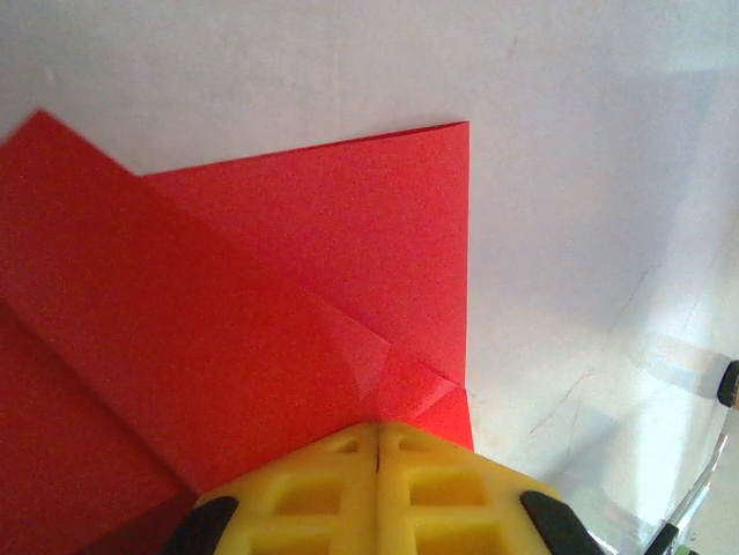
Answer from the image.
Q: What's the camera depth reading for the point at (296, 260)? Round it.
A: About 7 centimeters.
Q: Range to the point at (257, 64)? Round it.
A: About 6 centimeters.
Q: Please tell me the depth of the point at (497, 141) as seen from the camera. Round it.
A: About 9 centimeters.
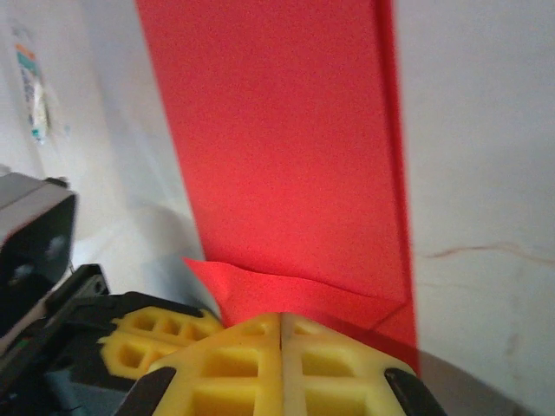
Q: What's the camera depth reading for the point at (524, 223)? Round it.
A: About 6 centimeters.
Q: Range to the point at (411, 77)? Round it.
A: About 6 centimeters.
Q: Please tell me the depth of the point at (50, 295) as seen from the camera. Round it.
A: About 16 centimeters.
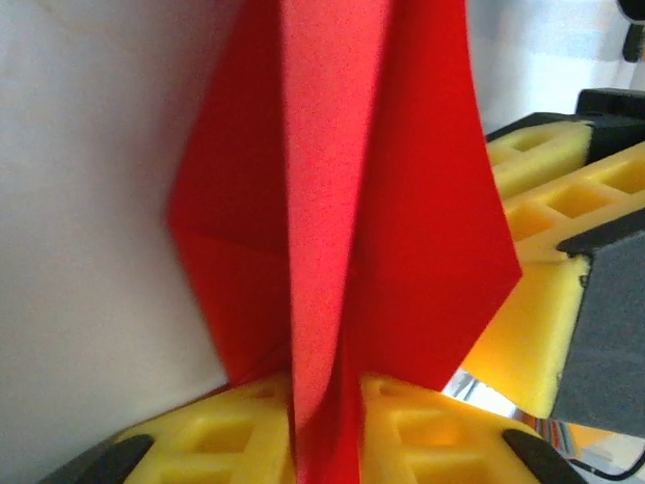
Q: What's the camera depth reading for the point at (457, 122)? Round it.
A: About 7 centimeters.
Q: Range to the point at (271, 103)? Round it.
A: About 6 centimeters.
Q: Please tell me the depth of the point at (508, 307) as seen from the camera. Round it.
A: About 8 centimeters.
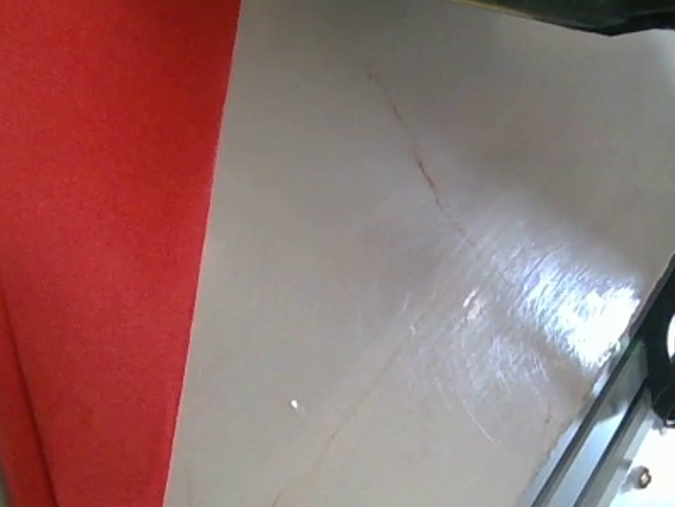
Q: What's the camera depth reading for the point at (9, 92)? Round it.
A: About 9 centimeters.
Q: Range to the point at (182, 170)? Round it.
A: About 11 centimeters.
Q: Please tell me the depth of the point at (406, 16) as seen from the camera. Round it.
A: About 14 centimeters.
